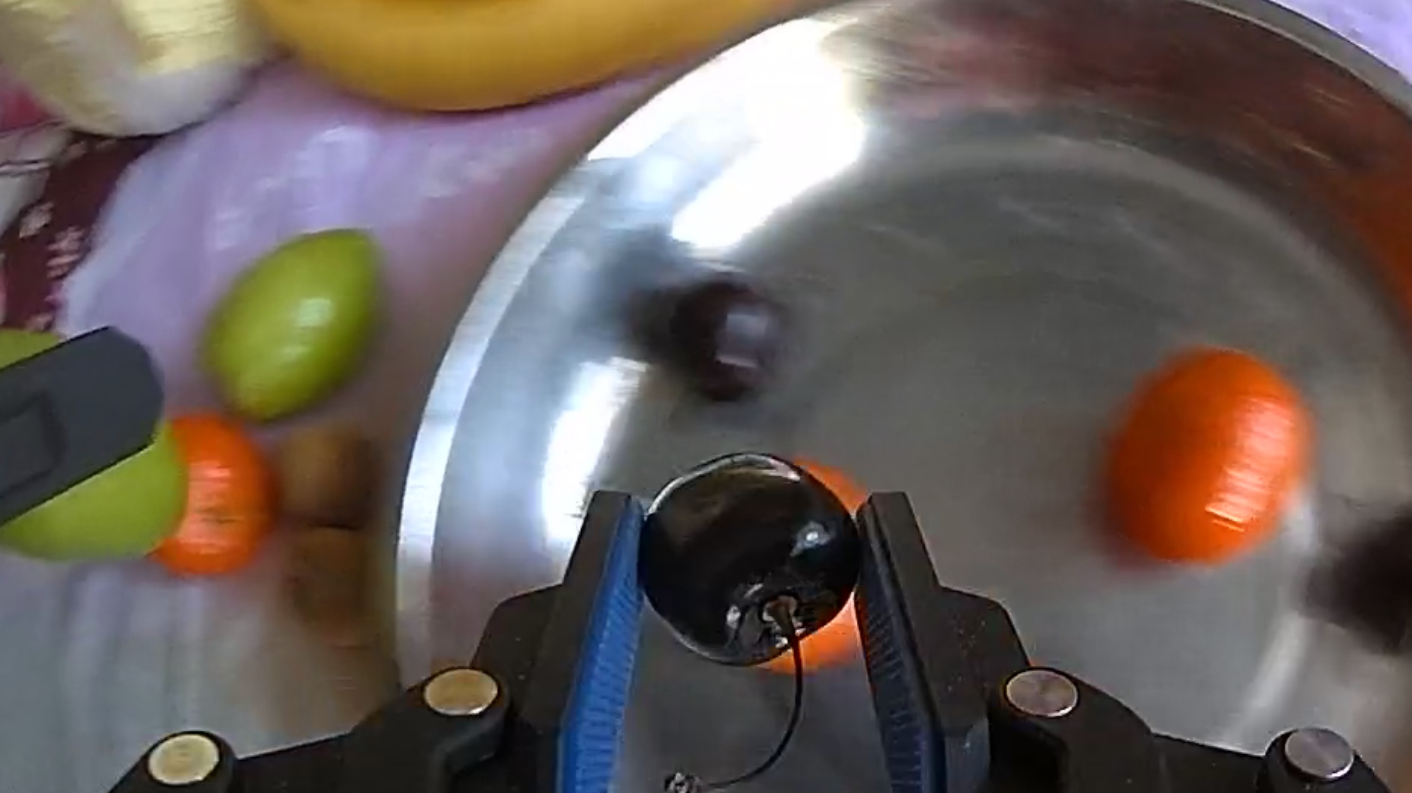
If someone at the camera is told to take the leftmost of the two, which do they pick, the dark cherry at <753, 555> or the green pear-shaped fruit at <295, 323>? Return JSON.
=> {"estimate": "the green pear-shaped fruit"}
Starting your eye at the green pear-shaped fruit at <295, 323> in the image and moving it to the dark cherry at <753, 555>, does your gaze move left or right? Return JSON.
=> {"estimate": "right"}
Would it be incorrect to say the dark cherry at <753, 555> sits farther from the lens than the green pear-shaped fruit at <295, 323>? Return JSON.
=> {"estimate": "yes"}
